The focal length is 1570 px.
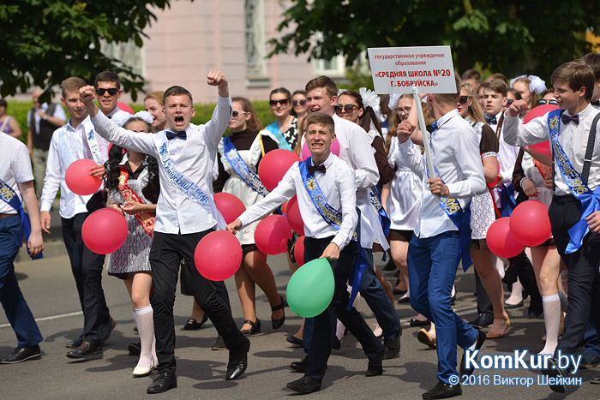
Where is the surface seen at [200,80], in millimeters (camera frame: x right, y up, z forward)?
(-2681, 3199, 42190)

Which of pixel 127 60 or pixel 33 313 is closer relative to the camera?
pixel 33 313

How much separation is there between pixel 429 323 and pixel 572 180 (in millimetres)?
3816

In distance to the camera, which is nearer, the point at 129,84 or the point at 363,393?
the point at 363,393

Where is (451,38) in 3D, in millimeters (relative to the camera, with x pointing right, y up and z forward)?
(2606, 2791, 27065)

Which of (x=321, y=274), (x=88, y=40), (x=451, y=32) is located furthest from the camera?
(x=451, y=32)

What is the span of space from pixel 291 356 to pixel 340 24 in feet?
56.6

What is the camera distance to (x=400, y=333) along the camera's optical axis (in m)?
11.8

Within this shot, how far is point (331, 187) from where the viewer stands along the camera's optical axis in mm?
10487

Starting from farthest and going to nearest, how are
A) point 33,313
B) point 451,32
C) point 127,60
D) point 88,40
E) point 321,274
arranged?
point 127,60 > point 451,32 > point 88,40 > point 33,313 > point 321,274

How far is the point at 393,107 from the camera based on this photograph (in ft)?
48.1

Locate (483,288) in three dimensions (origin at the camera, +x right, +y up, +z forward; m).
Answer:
(1.58, -0.76, 13.57)

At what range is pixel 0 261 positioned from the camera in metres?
12.1

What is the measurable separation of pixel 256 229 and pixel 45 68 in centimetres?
1081

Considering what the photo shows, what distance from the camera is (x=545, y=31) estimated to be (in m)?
27.9

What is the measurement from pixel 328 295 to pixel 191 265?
1503mm

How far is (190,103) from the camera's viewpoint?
1117cm

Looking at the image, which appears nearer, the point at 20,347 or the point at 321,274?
the point at 321,274

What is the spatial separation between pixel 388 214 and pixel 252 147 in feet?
5.78

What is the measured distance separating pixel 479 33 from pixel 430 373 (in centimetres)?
1671

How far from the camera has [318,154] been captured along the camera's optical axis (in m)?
10.6

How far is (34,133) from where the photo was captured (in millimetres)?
26262

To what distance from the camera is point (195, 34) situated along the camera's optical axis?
41.8 meters
